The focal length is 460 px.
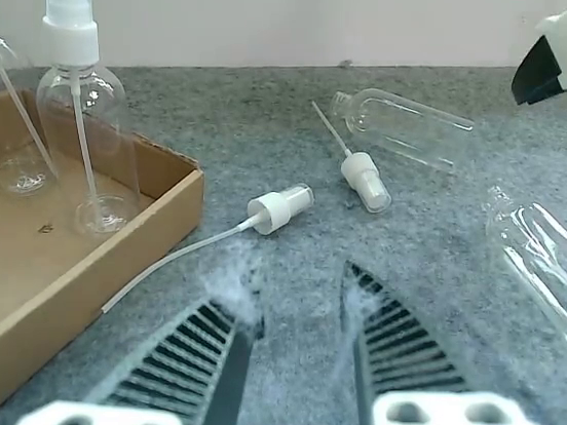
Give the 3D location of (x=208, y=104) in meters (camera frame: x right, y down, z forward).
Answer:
(-0.064, -0.092, 0.390)

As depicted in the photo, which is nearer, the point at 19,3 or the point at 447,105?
the point at 19,3

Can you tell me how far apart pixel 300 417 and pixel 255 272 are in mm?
83

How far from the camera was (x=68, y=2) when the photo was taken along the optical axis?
19.0 centimetres

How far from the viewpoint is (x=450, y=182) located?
1.147ft

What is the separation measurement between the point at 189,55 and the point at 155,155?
0.194 m

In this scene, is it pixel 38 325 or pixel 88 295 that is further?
pixel 88 295

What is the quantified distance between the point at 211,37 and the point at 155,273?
25.8 cm

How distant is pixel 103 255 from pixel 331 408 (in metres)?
0.123

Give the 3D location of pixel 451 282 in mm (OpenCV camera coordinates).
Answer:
(99, 41, 274)

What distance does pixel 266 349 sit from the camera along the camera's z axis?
228mm

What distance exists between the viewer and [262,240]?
28.1 cm

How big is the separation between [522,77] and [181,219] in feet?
0.678

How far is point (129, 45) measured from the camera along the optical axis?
41.2 cm

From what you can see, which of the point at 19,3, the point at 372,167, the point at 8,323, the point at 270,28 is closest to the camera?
the point at 8,323

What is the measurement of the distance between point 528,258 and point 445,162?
10.2 centimetres

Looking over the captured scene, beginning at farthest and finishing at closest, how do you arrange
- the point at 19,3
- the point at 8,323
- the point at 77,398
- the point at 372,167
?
1. the point at 19,3
2. the point at 372,167
3. the point at 77,398
4. the point at 8,323

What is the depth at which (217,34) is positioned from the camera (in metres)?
0.424

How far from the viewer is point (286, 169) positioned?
1.103 feet

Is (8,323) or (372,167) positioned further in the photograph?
(372,167)

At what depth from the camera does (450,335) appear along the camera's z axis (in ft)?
0.811

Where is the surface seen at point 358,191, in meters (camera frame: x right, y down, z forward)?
(0.051, -0.014, 0.314)

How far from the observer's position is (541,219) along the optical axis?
1.084 feet
